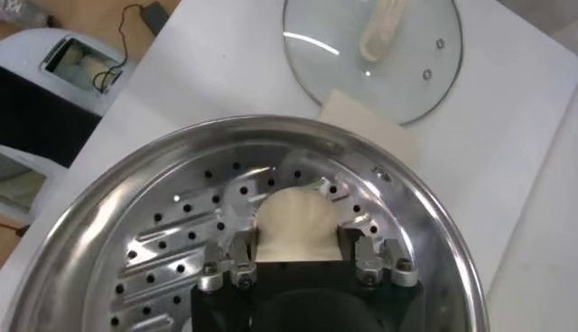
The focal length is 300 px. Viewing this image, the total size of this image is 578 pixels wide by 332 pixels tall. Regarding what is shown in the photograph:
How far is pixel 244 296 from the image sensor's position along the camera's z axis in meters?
0.146

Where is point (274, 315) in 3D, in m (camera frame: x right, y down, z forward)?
(-0.007, 0.063, 0.130)

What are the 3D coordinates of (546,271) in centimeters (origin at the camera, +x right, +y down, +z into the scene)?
(39.2, 15.3, 45.1)

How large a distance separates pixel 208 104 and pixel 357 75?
0.709 ft

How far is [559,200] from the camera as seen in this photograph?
0.465 metres

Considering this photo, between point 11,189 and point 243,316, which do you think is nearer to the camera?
point 243,316

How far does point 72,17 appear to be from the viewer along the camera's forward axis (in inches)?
43.70

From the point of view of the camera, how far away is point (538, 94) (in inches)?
18.81

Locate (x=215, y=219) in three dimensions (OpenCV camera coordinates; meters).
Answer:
(-0.071, 0.045, 0.280)

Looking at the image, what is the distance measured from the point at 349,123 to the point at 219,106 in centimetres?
18.2

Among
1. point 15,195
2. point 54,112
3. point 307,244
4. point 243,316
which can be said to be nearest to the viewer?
point 243,316

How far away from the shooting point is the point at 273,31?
0.425 metres

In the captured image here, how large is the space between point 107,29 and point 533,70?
4.347 ft

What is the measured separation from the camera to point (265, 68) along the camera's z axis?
419 mm

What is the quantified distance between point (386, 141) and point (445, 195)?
0.399 ft

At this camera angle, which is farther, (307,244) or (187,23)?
(187,23)

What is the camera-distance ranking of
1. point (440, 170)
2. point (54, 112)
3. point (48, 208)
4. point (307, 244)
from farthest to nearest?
point (54, 112), point (440, 170), point (48, 208), point (307, 244)

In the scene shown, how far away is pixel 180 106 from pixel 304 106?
17.0 cm

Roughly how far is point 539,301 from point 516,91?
327 millimetres

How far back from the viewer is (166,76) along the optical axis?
400mm

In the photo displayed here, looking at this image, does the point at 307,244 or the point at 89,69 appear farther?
the point at 89,69

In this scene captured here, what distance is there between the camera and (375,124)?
426 millimetres

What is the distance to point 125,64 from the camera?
94.5 cm
